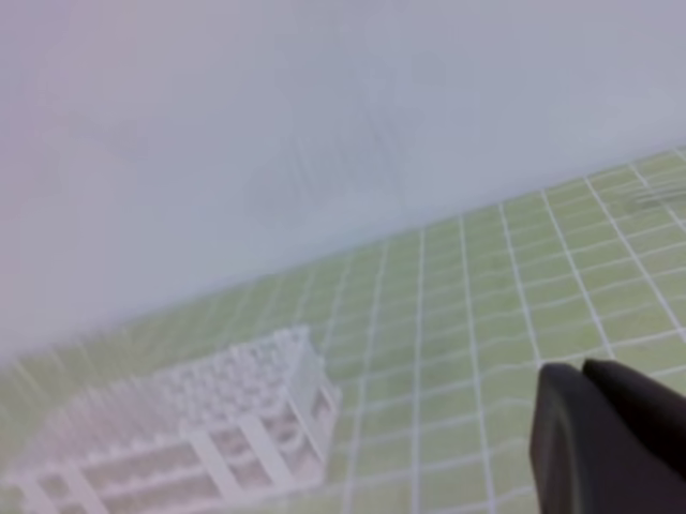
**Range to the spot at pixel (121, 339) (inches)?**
about 33.5 in

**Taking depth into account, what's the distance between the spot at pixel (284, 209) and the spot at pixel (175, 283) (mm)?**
about 192 mm

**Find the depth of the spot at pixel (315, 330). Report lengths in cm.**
about 65.4 cm

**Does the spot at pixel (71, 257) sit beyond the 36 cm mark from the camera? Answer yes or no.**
yes

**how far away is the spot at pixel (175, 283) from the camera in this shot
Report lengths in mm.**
about 888 mm

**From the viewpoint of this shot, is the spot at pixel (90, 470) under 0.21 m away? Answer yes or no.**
no

